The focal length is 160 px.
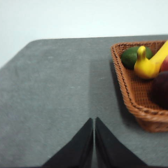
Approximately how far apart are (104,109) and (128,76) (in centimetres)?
12.5

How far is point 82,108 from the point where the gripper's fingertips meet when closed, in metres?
0.193

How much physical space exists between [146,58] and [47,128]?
0.228 meters

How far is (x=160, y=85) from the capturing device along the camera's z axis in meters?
0.269

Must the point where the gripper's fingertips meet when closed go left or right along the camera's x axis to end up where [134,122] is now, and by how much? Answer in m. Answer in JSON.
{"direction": "right", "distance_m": 0.080}

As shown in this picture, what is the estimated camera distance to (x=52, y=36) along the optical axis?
0.710 metres

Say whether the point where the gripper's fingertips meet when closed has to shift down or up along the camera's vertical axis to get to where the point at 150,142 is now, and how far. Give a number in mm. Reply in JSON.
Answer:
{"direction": "down", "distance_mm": 60}

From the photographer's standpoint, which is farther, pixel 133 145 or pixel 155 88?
pixel 155 88

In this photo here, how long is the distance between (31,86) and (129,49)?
0.262 meters

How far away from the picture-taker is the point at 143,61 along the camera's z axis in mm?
307

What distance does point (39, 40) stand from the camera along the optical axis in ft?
2.356

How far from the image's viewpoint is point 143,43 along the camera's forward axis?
0.427 metres

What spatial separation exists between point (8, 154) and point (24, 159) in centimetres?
2.7

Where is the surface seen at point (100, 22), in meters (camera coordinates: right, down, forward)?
(0.070, -0.257, 0.667)

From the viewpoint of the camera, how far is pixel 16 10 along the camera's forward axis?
0.656 metres

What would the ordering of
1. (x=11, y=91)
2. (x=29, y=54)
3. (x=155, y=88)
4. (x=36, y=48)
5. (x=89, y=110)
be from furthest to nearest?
(x=36, y=48)
(x=29, y=54)
(x=11, y=91)
(x=89, y=110)
(x=155, y=88)

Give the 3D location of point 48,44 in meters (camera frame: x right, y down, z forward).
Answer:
(-0.141, -0.158, 0.655)

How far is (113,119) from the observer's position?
283mm

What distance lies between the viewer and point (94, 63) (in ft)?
1.592

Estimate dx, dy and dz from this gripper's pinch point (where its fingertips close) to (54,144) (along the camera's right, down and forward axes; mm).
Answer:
(-54, 63, 125)

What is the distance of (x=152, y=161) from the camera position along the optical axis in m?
0.213

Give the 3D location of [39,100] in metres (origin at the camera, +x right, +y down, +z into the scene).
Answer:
(-0.094, 0.035, 0.345)

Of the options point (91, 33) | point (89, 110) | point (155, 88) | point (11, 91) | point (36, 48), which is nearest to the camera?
point (155, 88)

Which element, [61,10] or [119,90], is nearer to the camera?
[119,90]

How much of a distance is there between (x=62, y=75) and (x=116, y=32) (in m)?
0.380

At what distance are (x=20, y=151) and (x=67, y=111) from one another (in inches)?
4.00

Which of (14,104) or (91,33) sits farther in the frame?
(91,33)
